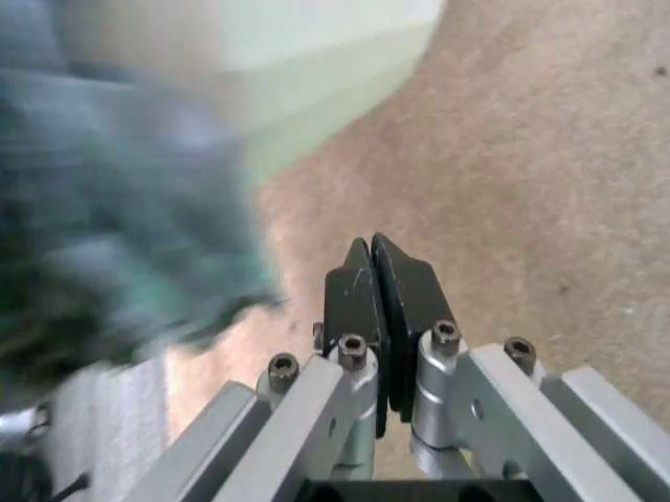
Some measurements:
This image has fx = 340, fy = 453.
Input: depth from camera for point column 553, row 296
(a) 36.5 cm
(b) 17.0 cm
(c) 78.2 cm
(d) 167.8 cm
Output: (a)
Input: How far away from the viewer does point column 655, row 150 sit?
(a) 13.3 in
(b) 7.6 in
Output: (a)
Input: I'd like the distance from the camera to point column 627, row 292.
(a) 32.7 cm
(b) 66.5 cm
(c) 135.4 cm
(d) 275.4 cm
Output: (a)
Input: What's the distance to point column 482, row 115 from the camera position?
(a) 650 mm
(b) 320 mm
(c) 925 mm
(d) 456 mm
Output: (d)
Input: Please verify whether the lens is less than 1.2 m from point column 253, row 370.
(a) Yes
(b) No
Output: (a)
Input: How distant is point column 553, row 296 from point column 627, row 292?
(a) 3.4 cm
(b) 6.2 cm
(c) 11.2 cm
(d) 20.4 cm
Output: (b)
